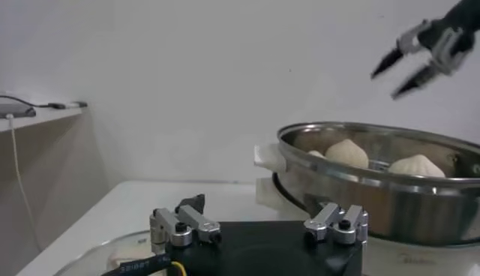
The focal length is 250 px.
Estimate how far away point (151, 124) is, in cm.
67.5
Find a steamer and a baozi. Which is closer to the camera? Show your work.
Steamer: pixel (375, 199), depth ≈ 25.1 cm
Baozi: pixel (347, 153), depth ≈ 42.9 cm
Compare the depths: 25.1 < 42.9
Closer: steamer
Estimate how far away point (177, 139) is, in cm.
68.6
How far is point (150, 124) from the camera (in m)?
0.676
